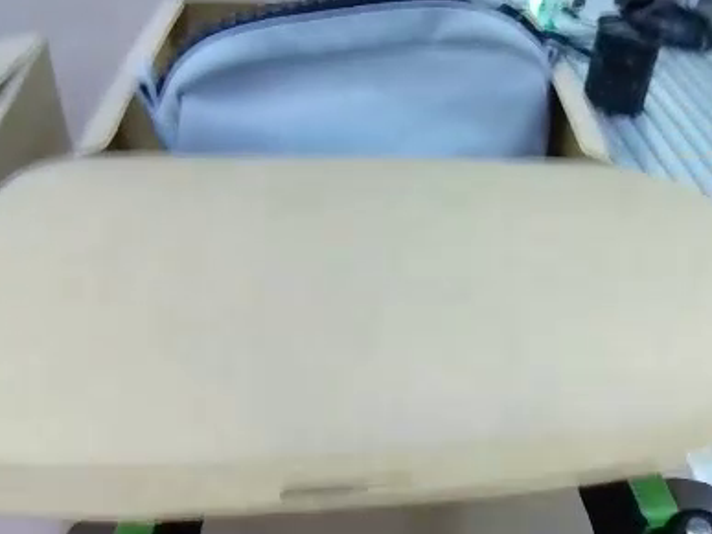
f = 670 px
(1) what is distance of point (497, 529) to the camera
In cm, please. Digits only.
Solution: 25.0
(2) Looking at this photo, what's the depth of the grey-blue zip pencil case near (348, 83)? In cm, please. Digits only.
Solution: 29.1
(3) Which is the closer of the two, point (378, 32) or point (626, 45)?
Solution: point (378, 32)
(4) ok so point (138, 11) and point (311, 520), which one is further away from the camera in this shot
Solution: point (138, 11)
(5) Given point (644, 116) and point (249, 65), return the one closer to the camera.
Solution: point (249, 65)
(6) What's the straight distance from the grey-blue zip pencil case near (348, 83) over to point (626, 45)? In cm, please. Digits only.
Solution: 55.3
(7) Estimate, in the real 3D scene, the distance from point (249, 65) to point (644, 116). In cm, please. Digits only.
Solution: 61.5
